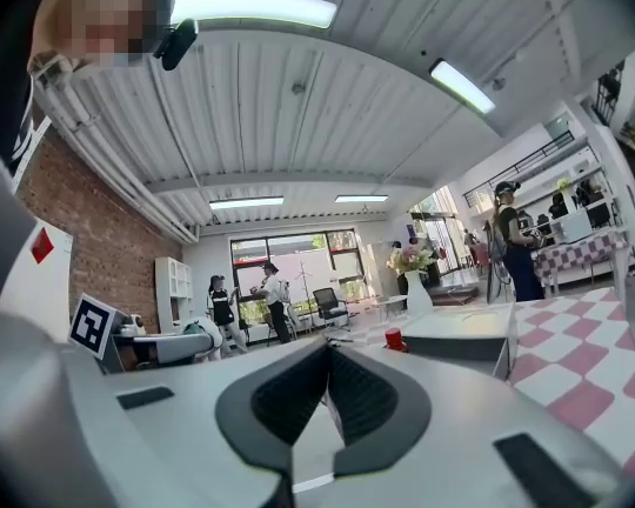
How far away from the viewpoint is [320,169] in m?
2.873

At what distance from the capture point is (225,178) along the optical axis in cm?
245.4

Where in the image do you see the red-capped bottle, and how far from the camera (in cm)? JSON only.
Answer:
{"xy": [394, 339], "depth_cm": 30.3}

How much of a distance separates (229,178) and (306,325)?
3.424 metres

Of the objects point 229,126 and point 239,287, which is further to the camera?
point 239,287

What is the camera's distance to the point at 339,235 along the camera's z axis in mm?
5066

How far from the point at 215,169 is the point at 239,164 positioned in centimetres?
38.4

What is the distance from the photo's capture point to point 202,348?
209 mm

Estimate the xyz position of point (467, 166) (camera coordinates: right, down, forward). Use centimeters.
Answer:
(337.9, -198.2, 298.0)

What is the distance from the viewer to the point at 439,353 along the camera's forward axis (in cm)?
29.2

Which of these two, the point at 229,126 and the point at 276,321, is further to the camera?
the point at 276,321

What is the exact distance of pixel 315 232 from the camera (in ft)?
16.179

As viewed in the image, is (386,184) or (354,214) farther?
(354,214)

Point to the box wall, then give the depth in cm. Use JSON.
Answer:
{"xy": [468, 347], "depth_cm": 24.0}

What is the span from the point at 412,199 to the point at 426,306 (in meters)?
4.567

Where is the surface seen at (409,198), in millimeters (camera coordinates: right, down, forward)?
(2515, -1527, 4350)

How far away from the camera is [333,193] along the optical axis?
12.379 ft

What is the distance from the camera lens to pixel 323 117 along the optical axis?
1828 mm

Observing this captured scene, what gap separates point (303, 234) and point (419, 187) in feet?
10.439
